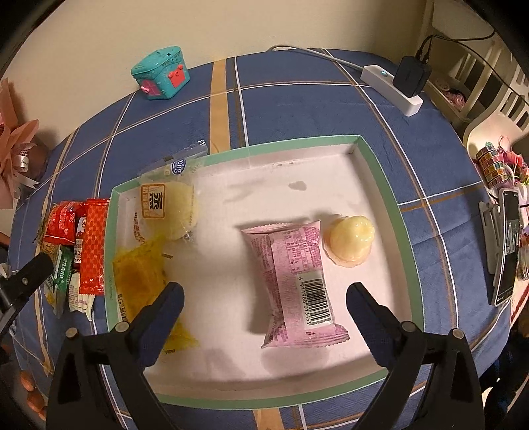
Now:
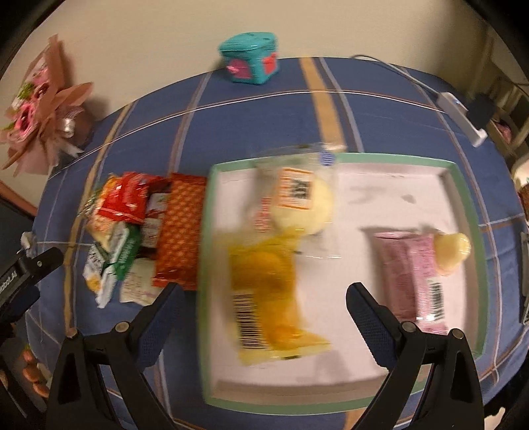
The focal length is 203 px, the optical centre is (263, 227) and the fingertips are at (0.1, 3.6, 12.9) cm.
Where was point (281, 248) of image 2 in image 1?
[151, 255]
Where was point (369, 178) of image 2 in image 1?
[251, 172]
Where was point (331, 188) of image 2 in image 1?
[183, 194]
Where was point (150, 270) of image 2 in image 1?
[79, 282]
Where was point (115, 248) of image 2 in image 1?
[56, 267]
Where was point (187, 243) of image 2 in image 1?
[99, 256]
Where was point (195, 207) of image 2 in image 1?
[104, 226]
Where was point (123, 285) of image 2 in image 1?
[68, 296]
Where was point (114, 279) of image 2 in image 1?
[60, 293]
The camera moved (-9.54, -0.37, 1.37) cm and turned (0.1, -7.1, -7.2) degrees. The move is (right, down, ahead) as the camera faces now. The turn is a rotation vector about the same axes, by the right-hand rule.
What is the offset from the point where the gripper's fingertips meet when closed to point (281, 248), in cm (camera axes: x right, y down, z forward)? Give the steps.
In image 1: (151, 255)
Lens distortion: too large to triangulate
Depth ≈ 14.7 cm
Right of the camera = (x - centre x) · depth / focal length = (281 - 263) · 14.7 / 203 = 1.3 cm
Down from the camera = (y - centre y) · depth / focal length = (248 - 227) · 14.7 / 203 = 1.5 cm
Offset = (right, down, depth) - fingertips = (1.3, 1.5, 14.7) - (0.1, 3.6, 12.9) = (1.2, -2.1, 1.8) cm
Between the fingers? no
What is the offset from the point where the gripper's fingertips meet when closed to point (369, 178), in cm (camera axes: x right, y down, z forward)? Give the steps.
In image 1: (251, 172)
Lens distortion: too large to triangulate
Depth ≈ 19.4 cm
Right of the camera ≈ 11.5 cm
Down from the camera ≈ -5.4 cm
Offset = (right, down, depth) - fingertips = (11.5, -5.4, 19.4) - (0.1, 3.6, 12.9) = (11.4, -9.0, 6.5) cm
Between the fingers? no
